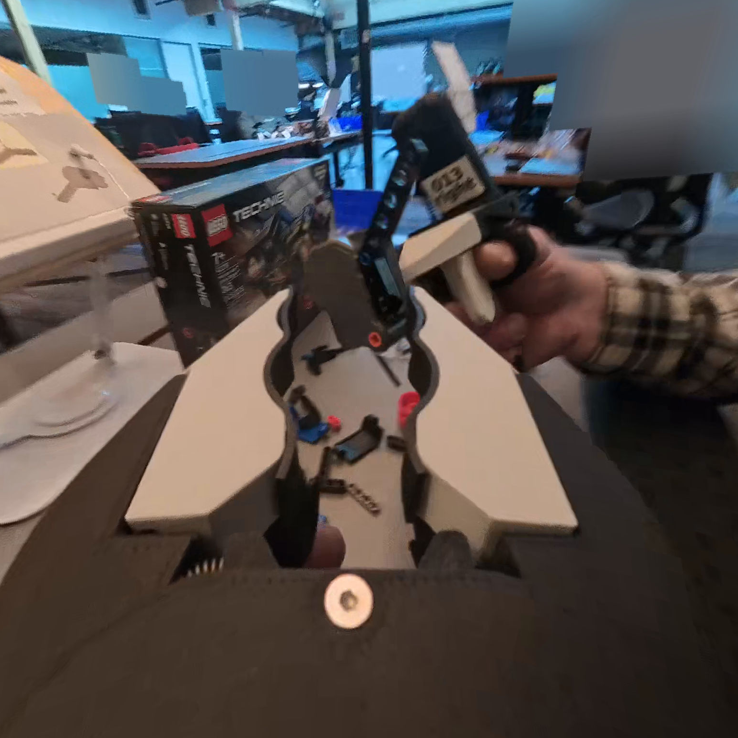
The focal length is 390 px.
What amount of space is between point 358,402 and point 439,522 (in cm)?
31.4

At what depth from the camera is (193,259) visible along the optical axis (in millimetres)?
317

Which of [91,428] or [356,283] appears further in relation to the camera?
[91,428]

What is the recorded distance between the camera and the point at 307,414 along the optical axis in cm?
37.4

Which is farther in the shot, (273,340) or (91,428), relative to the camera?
(91,428)

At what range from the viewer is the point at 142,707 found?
44mm

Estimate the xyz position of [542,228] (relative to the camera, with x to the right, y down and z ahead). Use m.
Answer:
(0.836, -0.696, 1.852)

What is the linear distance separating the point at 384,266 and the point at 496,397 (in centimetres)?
8.1

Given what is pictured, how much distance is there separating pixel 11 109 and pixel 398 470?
0.484 m

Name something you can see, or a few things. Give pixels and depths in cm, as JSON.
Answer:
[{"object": "long black beam", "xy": [394, 192], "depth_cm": 12.7}, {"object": "stand", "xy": [36, 427], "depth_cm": 35.9}, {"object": "motor", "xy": [333, 291], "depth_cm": 16.4}]

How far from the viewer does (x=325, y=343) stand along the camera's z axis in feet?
1.554

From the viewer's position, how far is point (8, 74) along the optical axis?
34.1 cm

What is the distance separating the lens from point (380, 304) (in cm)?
15.8

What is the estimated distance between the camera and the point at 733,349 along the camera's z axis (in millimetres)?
295

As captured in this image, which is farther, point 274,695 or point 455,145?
point 455,145

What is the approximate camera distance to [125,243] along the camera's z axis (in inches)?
13.97

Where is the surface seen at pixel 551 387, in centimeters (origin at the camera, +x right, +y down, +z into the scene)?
(17.9, 1.4, 39.4)

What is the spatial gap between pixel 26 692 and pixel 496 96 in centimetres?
326.4
